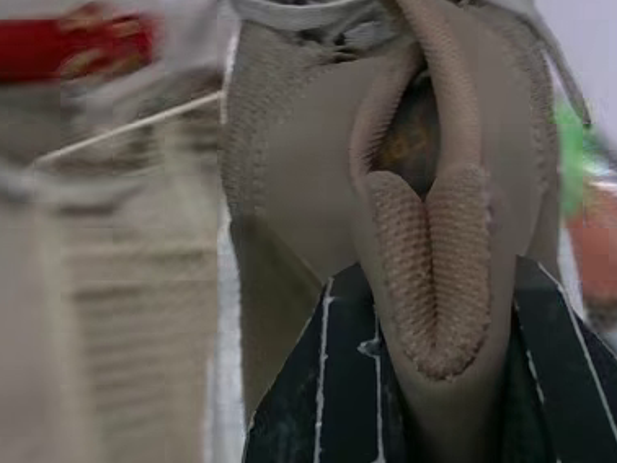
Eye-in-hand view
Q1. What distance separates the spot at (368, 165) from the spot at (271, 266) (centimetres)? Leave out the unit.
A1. 2.6

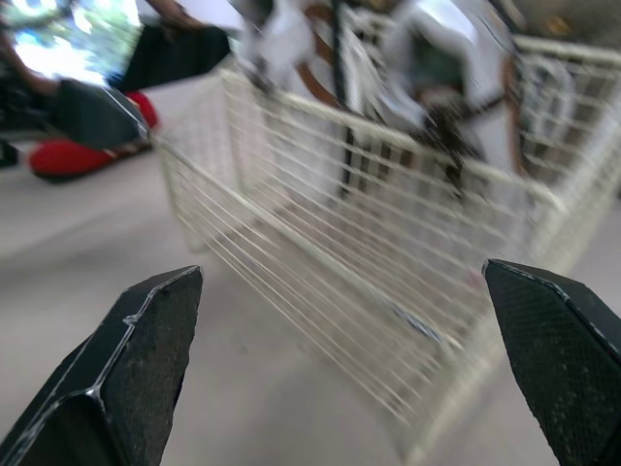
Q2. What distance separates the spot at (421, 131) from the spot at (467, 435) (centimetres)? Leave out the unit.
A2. 15.7

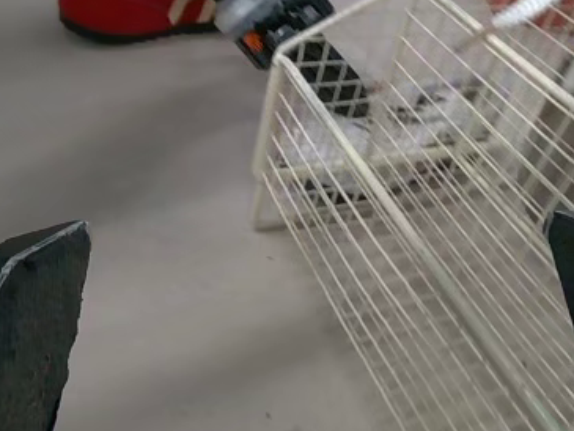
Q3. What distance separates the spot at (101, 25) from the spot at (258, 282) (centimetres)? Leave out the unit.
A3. 23.8

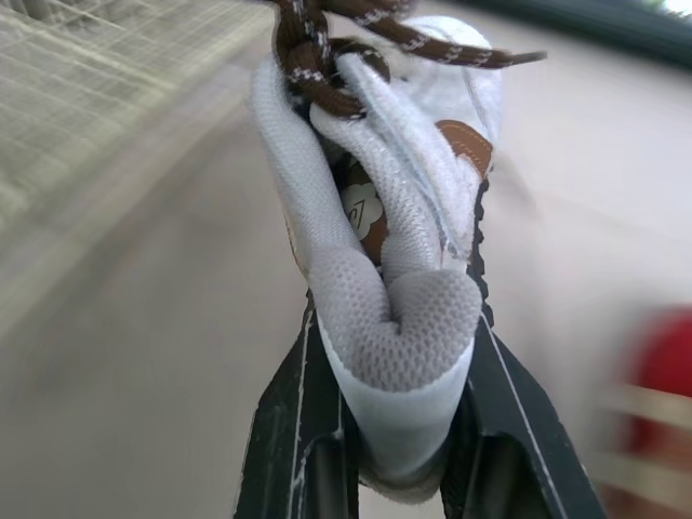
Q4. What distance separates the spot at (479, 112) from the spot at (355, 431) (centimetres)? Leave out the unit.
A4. 8.2

